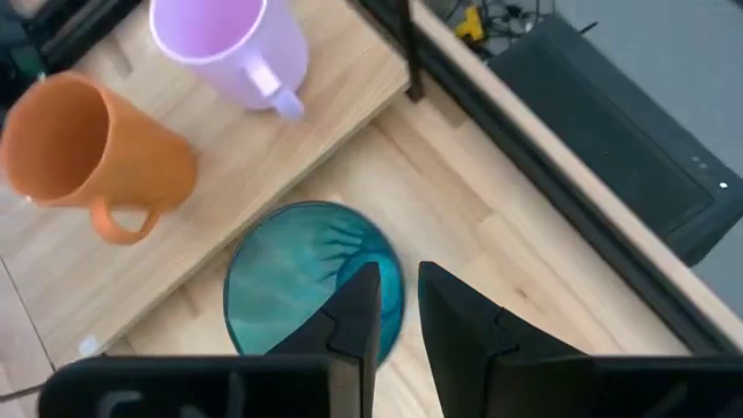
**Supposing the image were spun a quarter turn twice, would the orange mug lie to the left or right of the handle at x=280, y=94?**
right

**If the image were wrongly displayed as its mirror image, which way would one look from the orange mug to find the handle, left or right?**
left

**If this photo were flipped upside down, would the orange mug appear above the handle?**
yes

